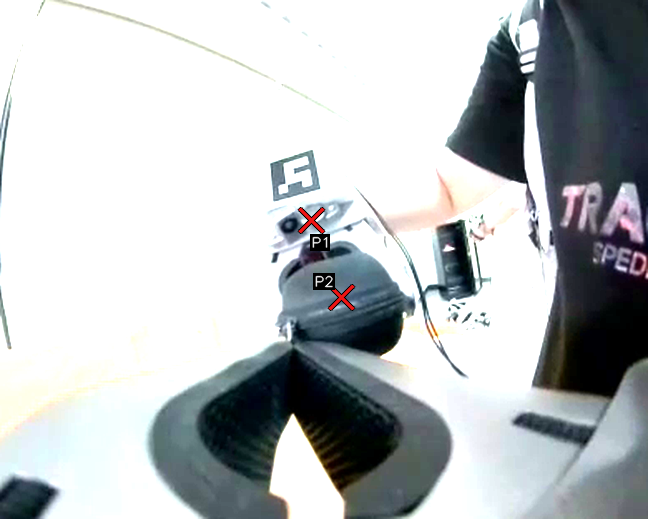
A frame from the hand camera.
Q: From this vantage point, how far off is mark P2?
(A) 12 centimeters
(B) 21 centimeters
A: A
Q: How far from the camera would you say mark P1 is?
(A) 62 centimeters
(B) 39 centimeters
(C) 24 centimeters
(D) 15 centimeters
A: C
